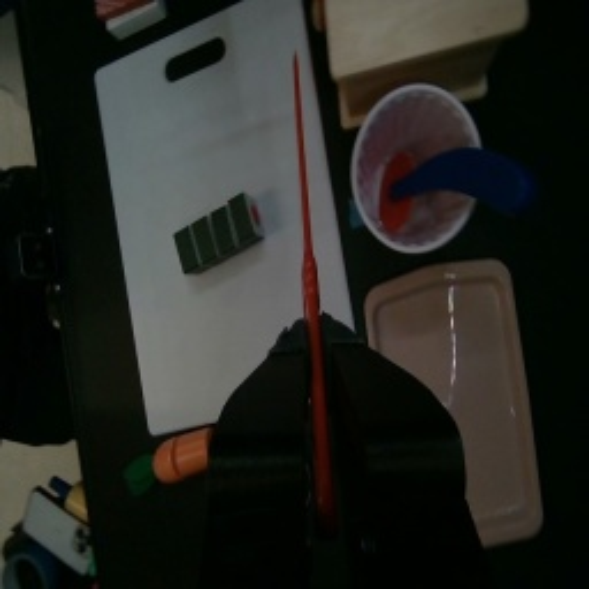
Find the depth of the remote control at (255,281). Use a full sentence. I don't see any remote control in this image.
